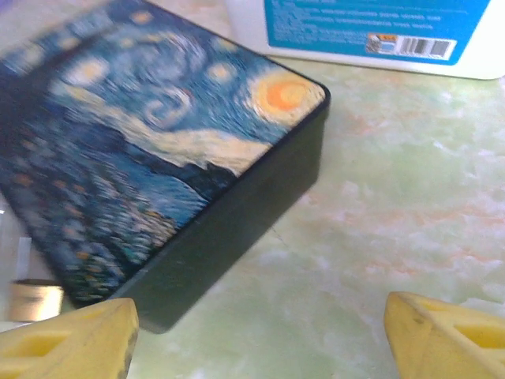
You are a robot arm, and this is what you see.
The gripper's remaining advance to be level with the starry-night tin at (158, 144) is 10.2 centimeters.
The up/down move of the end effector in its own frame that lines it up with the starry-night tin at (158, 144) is 2.2 centimeters up.
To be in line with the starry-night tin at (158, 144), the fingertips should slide 5.7 centimeters to the left.
